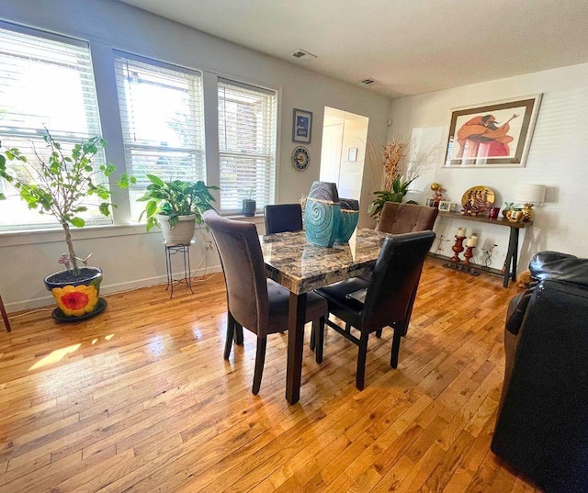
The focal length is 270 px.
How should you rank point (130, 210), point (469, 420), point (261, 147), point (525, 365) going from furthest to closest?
point (261, 147), point (130, 210), point (469, 420), point (525, 365)

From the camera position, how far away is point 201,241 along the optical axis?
307cm

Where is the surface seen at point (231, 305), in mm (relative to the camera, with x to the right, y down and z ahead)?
(-377, 353, 1598)

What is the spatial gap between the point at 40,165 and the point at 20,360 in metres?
1.47

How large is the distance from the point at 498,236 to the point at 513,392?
3.24m

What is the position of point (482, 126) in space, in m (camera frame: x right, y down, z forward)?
(2.53, -1.61, 3.57)

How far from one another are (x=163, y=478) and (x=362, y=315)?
115 centimetres

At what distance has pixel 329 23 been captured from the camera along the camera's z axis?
2.34 meters

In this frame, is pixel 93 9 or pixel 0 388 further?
pixel 93 9

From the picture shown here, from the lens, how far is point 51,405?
1392 mm

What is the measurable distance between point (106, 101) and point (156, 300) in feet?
5.89

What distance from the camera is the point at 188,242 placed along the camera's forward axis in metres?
2.62

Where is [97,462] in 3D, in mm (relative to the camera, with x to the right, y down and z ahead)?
(-833, 917, 1132)

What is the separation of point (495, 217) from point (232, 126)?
344 cm

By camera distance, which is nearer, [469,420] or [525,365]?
[525,365]

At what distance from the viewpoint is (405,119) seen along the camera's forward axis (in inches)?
173

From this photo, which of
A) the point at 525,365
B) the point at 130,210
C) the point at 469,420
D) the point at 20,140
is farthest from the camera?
the point at 130,210

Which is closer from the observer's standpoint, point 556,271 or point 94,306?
point 556,271

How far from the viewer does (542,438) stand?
103 cm

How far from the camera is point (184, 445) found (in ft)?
4.00

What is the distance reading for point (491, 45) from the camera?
8.41ft

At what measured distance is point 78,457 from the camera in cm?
115

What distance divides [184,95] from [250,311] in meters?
2.44
